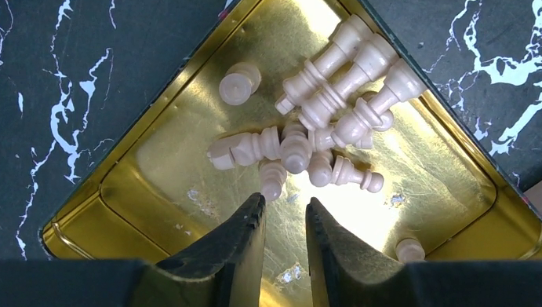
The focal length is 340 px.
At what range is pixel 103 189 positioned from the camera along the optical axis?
0.199 meters

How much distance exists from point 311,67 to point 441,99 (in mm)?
58

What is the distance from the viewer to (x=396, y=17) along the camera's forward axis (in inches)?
6.37

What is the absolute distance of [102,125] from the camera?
190 mm

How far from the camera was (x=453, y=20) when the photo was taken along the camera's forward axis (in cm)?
16.0

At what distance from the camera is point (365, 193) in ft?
0.620

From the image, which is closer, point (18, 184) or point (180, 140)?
point (180, 140)

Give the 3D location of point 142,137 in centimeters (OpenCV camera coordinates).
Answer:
(-6.9, -0.9, 18.7)

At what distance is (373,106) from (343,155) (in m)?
0.051

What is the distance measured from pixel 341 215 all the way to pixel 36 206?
184 millimetres

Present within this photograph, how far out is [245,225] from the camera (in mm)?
104

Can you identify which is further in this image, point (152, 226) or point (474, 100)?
point (152, 226)

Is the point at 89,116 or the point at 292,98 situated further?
the point at 89,116

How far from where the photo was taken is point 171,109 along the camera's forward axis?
0.181 meters

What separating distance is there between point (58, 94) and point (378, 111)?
165 mm

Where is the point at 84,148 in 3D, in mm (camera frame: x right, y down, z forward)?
(-105, -3, 196)

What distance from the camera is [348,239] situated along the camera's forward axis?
9.2cm

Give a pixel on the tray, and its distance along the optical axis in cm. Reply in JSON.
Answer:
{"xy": [159, 167], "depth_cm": 19.2}
